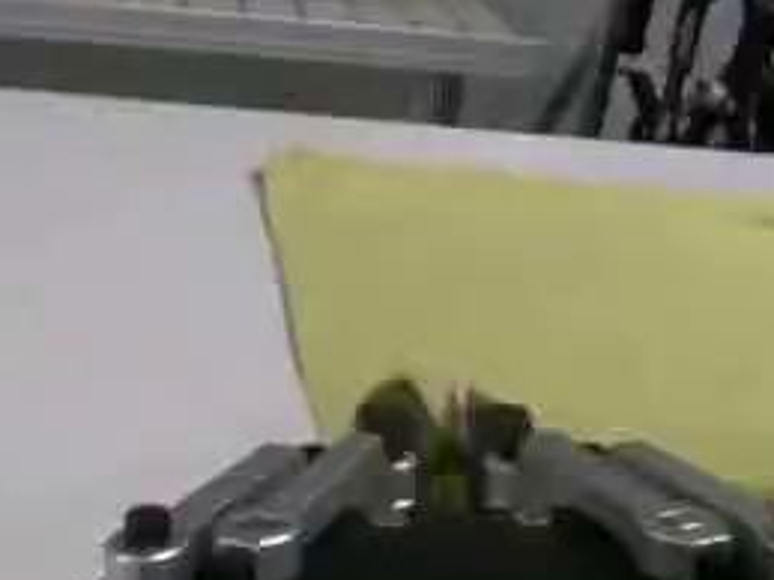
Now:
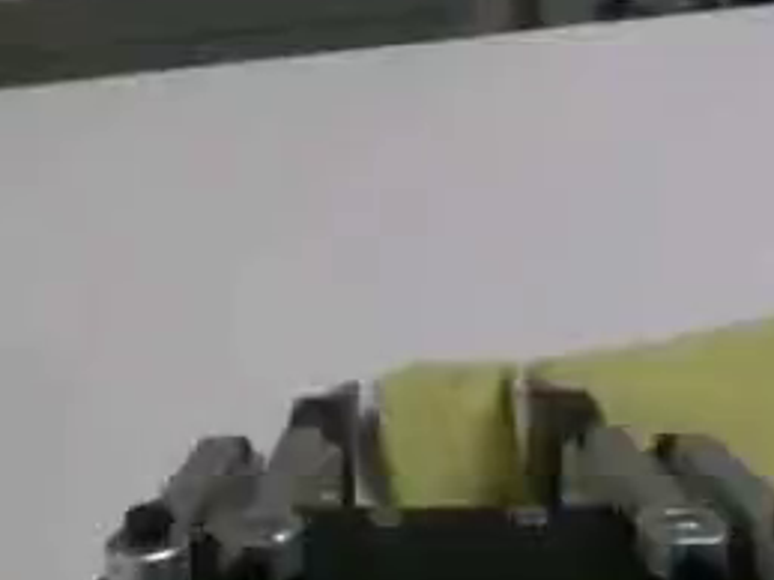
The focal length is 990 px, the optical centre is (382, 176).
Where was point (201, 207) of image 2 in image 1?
[78, 194]
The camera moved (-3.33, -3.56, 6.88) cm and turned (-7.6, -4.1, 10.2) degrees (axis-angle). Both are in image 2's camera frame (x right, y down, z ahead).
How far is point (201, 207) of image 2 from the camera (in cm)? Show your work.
In image 1: (78, 194)
Lens distortion: small
Corrected for the turn = (78, 194) rotated by (7.6, 4.1, -10.2) degrees = (149, 110)
Disparity in y = 110 − 207 = -97 px
Pixels from centre = 110 − 176 = -66 px
Depth = (focal length × move down − pixels from centre × move ahead) / disparity = (990 × (-3.56) − (-66) × 6.88) / (-97) = (-3524.4 − (-454.08)) / (-97) = -3070.32 / (-97) = 31.7 cm
